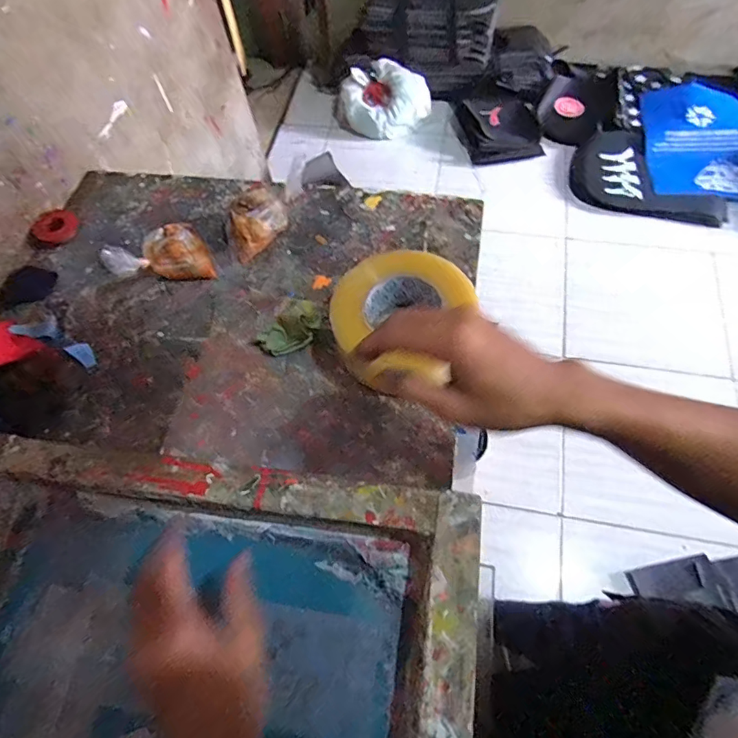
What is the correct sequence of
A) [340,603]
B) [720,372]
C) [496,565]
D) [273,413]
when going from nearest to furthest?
1. [340,603]
2. [273,413]
3. [496,565]
4. [720,372]

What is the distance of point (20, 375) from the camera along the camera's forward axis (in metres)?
0.516

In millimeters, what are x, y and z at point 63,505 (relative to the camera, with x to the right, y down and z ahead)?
(-295, 132, 454)

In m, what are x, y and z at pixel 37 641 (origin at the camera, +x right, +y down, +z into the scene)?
(-0.281, 0.232, 0.400)

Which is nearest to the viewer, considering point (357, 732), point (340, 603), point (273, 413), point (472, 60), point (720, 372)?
point (357, 732)

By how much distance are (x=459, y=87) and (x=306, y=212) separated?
1.142 m

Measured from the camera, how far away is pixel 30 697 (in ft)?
1.258

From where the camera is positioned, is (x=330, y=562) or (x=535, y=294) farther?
(x=535, y=294)

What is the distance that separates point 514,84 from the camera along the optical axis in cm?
141.3

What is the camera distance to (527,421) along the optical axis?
305mm

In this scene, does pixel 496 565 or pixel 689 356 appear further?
pixel 689 356

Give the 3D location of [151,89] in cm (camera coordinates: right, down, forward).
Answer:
(-35.0, -45.0, 75.8)

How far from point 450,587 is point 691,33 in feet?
5.766

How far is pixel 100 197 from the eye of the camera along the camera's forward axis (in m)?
0.640

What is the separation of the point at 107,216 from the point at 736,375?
137.5 centimetres

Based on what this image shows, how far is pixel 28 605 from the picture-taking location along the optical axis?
16.47 inches

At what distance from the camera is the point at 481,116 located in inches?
56.21

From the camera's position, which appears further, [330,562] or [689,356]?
[689,356]

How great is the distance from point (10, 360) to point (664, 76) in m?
1.821

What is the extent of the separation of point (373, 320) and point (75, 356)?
33.6 cm

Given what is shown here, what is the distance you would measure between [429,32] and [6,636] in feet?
5.320

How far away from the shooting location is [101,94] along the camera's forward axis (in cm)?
66.7

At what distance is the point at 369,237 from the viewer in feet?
1.883
